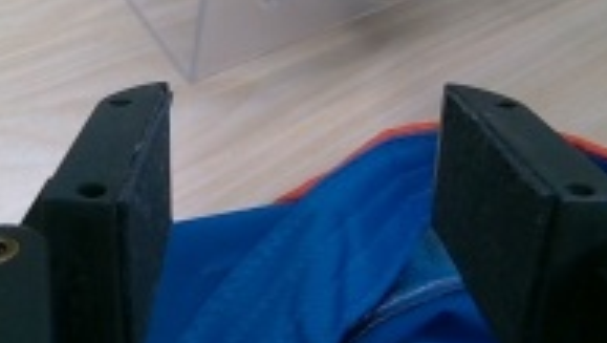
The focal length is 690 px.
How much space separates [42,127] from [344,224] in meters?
0.10

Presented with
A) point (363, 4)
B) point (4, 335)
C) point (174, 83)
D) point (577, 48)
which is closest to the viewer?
point (4, 335)

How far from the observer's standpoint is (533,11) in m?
0.30

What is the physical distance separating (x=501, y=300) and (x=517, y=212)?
1.2 cm

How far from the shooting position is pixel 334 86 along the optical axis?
25.0cm

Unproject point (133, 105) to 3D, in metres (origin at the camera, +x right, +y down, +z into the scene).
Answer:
(-0.026, -0.010, 0.102)

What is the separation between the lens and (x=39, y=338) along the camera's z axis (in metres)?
0.06

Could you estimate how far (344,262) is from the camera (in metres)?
0.17

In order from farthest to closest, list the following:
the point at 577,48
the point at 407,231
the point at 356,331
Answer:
the point at 577,48
the point at 407,231
the point at 356,331

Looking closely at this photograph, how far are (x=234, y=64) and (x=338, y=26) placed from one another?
1.92 inches

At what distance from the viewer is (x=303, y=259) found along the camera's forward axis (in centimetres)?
16.2

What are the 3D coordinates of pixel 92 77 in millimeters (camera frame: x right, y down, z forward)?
(-72, -32, 227)

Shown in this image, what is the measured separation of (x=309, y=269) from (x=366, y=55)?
0.405 feet

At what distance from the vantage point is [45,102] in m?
0.22

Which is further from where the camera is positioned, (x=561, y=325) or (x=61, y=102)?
(x=61, y=102)

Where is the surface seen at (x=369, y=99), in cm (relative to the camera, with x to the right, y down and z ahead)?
(2.4, -2.7, 25.1)

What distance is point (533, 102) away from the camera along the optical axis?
0.27 meters

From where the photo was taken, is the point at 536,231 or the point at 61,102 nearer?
the point at 536,231

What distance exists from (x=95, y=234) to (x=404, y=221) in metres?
0.12

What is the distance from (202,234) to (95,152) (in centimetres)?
7.0

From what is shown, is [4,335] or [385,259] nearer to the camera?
[4,335]

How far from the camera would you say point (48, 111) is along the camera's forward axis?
0.706 feet

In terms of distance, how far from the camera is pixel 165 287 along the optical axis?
15.3 centimetres
